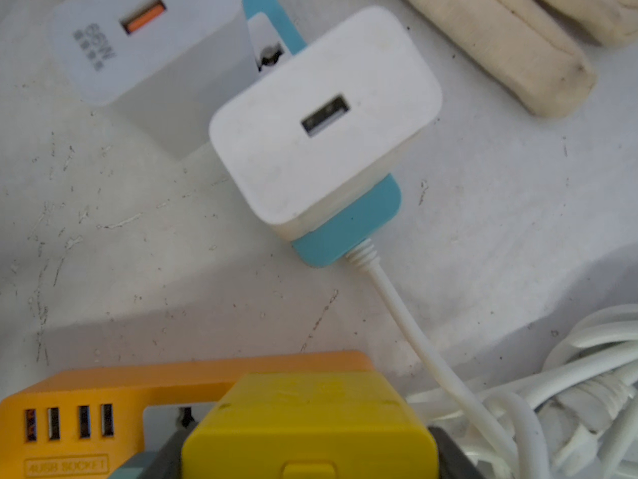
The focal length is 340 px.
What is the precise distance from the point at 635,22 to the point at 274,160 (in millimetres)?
189

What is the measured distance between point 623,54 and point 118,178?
0.262 meters

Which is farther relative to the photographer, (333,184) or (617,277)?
(617,277)

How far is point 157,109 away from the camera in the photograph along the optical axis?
0.339ft

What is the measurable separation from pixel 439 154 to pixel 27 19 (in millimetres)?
221

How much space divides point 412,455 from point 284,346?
9.8cm

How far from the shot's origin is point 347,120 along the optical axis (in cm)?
8.6

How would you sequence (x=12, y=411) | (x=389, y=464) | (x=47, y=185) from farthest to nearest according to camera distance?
(x=47, y=185)
(x=12, y=411)
(x=389, y=464)

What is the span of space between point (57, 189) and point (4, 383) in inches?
3.69

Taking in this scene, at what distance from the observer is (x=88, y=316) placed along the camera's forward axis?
0.165m

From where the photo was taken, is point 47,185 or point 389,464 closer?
point 389,464

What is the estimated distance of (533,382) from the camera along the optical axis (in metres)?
0.145

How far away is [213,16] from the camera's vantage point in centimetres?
9.3

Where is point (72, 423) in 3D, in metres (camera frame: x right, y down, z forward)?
(-0.100, 0.070, 0.131)

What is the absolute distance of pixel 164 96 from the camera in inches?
3.97

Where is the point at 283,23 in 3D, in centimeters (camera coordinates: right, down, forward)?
(-1.5, -8.4, 14.6)

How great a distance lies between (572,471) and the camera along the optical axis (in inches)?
5.18

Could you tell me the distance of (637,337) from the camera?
0.145 m

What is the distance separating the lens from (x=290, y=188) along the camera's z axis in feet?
0.276

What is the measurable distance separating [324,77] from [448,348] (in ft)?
0.442

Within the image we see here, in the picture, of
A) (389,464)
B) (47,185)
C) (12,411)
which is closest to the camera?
(389,464)

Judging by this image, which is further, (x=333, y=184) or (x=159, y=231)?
(x=159, y=231)

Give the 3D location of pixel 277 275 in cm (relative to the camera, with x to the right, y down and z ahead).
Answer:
(-2.1, 1.7, 16.8)
